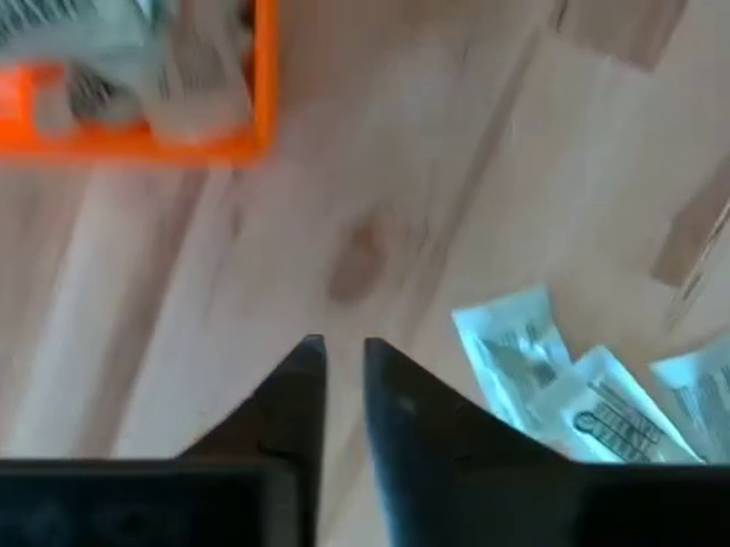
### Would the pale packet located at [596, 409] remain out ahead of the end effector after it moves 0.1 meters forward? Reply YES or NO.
NO.

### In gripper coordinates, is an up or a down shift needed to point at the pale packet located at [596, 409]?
Move the gripper down.

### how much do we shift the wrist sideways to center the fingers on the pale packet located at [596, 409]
From here, 10.0 centimeters right.

